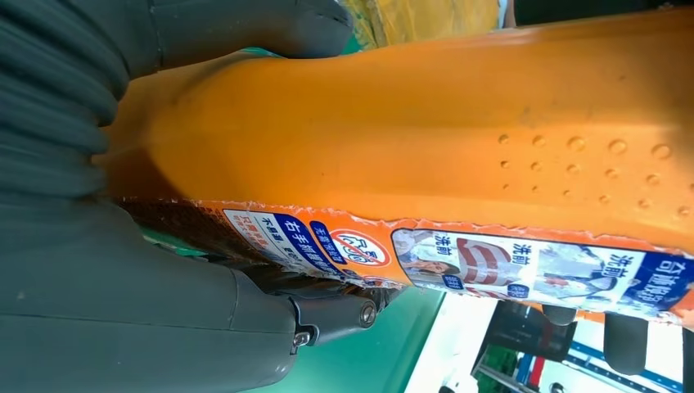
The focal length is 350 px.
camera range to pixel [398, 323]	53 centimeters
